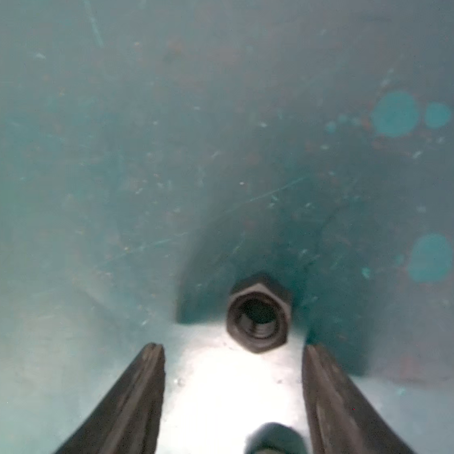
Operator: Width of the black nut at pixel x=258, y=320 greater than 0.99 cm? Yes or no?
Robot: Yes.
